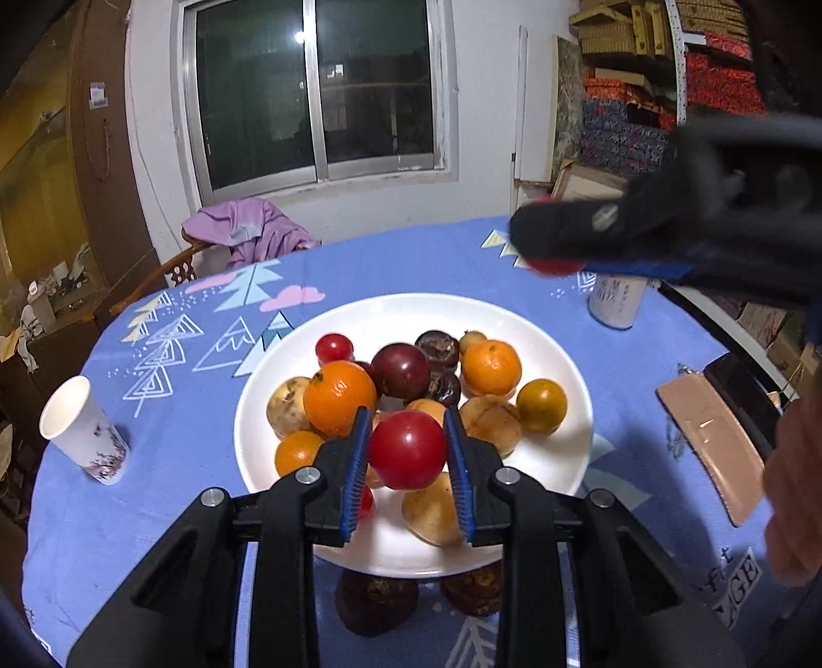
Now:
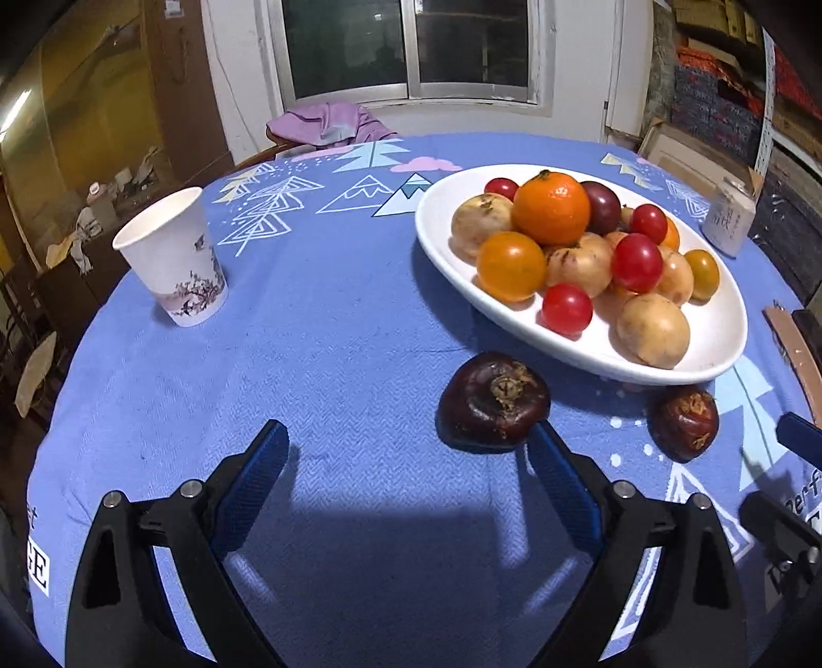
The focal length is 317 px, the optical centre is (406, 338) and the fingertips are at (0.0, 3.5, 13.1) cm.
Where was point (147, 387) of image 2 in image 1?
[88, 531]
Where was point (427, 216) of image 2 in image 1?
[250, 401]
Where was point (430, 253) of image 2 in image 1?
[238, 458]
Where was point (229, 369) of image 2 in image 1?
[138, 527]
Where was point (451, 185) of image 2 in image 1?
[288, 347]
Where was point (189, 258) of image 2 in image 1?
[93, 442]
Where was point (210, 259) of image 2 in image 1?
[110, 438]
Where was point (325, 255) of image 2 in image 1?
[194, 424]
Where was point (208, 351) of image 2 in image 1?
[122, 510]
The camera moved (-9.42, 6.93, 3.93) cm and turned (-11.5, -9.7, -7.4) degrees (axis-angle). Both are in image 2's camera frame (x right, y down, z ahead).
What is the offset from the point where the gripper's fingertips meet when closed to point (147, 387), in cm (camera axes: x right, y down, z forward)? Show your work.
Match in image 1: (88, 531)
Lens distortion: too large to triangulate
Estimated depth: about 15.3 cm
Right of the camera: about -16.9 cm
Down from the camera: about 3.1 cm
Offset = (right, down, depth) - fingertips = (-16.9, 3.1, 15.3) - (0.0, 3.5, 13.1) = (-16.9, -0.4, 2.2) cm
Between the fingers? no
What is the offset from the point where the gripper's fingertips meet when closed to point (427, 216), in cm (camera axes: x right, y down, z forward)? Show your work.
Match in image 1: (250, 401)
Lens distortion: too large to triangulate
Estimated depth: about 19.4 cm
Right of the camera: about 1.4 cm
Down from the camera: about -7.9 cm
Offset = (right, down, depth) - fingertips = (1.4, -7.9, 19.4) - (0.0, 3.5, 13.1) = (1.4, -11.4, 6.3) cm
Between the fingers? no
